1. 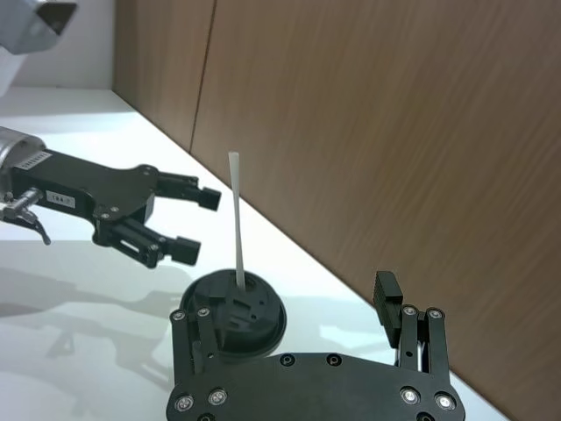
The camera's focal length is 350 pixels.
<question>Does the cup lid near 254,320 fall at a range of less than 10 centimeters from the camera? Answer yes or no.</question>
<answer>no</answer>
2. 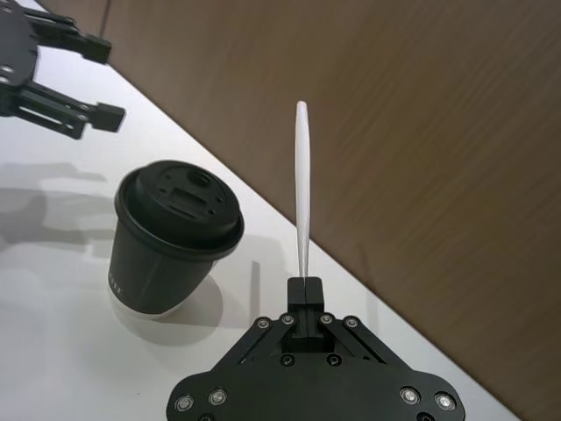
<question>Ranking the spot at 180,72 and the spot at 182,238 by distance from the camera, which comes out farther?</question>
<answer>the spot at 180,72</answer>
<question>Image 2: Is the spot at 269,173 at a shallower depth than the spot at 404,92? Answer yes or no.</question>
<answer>no</answer>
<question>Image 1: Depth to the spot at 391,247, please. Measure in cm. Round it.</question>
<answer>approx. 45 centimeters</answer>
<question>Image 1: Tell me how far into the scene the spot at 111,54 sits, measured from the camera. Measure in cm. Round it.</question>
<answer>approx. 82 centimeters</answer>
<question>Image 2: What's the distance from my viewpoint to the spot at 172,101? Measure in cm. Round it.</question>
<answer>approx. 54 centimeters</answer>
